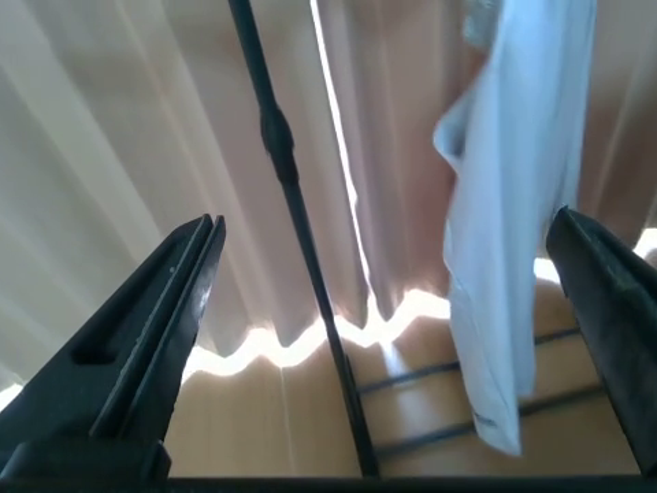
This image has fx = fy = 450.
Tell me the distance between the camera and the surface at (14, 112). In millimetres, please. Leave out the unit. 759
The surface at (14, 112) from the surface at (649, 51), distance (millimetres)? Leave out the unit. 1152
Find the distance between the surface at (388, 99) and the camera. In millimetres, please. Leave out the unit. 812
Given the surface at (649, 51) and the surface at (404, 397), return the one farther from the camera. surface at (404, 397)
Of the surface at (8, 349) and the surface at (416, 82), which one is farther from the camera? surface at (8, 349)
